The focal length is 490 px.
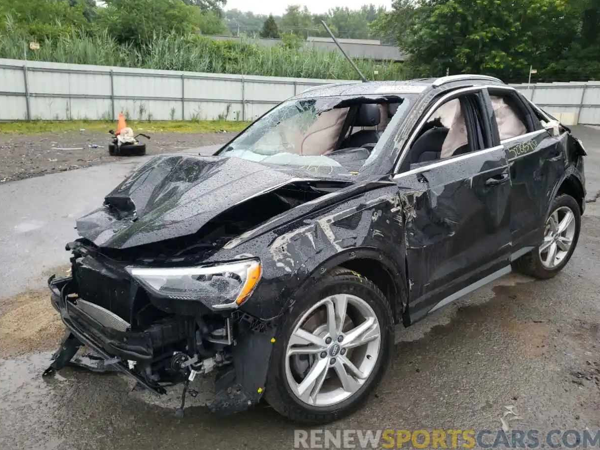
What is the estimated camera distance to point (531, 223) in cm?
385

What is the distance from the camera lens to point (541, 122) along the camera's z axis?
168 inches

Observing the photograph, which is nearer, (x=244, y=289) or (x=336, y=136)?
(x=244, y=289)

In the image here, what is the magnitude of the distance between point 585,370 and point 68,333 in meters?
3.21

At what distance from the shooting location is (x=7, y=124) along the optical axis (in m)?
16.7

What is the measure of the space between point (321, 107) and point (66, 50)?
63.3ft

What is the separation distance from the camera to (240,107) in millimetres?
22121

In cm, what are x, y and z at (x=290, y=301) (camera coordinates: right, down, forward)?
(-4, 36, 225)

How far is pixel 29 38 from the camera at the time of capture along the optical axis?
64.6ft

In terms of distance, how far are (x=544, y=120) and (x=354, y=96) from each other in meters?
1.95

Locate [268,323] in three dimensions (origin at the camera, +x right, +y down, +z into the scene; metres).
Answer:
(-0.14, 0.45, 2.21)

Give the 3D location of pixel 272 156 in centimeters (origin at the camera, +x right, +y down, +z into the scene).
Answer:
(-20, -49, 346)

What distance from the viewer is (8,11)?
26.8m

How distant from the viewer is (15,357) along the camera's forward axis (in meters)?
3.22

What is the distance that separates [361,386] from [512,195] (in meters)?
1.89

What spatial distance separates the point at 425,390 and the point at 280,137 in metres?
2.05

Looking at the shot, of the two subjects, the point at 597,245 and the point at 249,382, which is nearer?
the point at 249,382

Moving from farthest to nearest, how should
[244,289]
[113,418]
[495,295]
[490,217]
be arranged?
[495,295], [490,217], [113,418], [244,289]

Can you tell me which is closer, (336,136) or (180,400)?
(180,400)

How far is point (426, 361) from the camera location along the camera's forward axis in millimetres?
3166

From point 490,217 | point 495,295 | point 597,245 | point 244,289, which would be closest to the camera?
point 244,289

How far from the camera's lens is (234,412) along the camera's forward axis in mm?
2249

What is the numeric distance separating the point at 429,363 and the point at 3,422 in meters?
2.49
